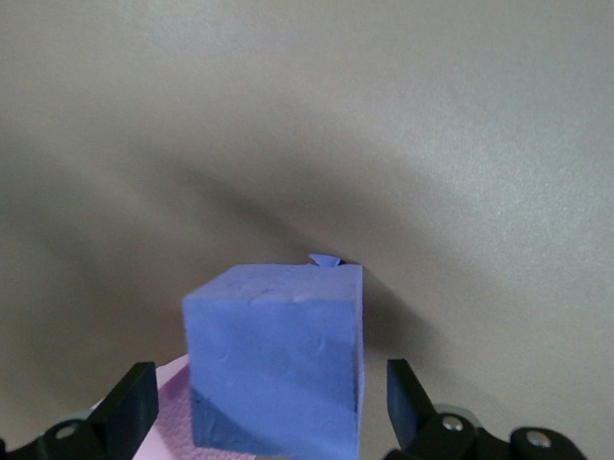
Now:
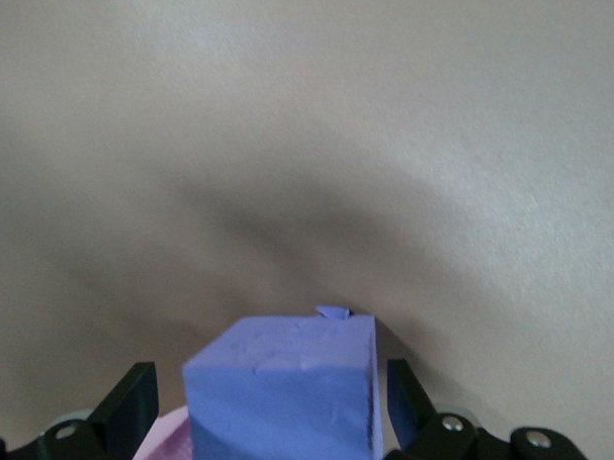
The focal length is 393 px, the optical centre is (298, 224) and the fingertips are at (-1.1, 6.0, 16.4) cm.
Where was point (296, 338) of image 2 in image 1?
[289, 279]
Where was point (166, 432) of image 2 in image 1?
[167, 377]
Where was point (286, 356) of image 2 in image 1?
[279, 292]
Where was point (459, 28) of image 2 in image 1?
out of view
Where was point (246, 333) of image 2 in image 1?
[241, 275]
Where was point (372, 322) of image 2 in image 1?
[360, 269]
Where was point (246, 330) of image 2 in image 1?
[240, 273]
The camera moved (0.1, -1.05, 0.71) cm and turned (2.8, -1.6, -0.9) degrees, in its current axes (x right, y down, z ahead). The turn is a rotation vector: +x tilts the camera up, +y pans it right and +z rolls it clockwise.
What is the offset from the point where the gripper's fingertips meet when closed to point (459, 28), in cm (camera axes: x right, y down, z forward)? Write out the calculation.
In image 1: out of view, so can't triangulate
Depth ≈ 15.6 cm
Right of the camera ≈ 6.5 cm
Down from the camera ≈ -7.9 cm
Offset = (right, down, depth) - fingertips = (6.5, -7.9, 15.6) - (-1.1, 6.0, 16.4) = (7.6, -13.9, -0.8) cm
If I closed now, would that point be between the fingertips? no
